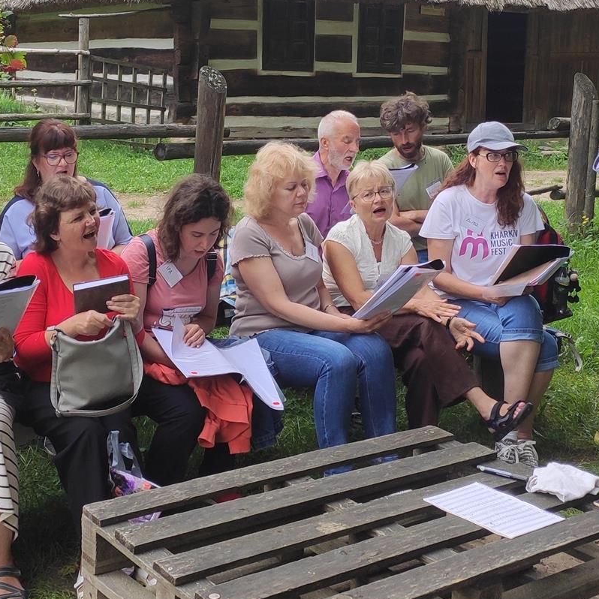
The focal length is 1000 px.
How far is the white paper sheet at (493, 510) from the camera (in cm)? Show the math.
Endpoints: (425, 499), (562, 518)
Real size ≈ 36.5 cm
Size in pixels = √((562 − 425)² + (518 − 499)²) = 138 px
Depth = focal length × real size / size in pixels = 1000 × 36.5 / 138 = 264.5 cm
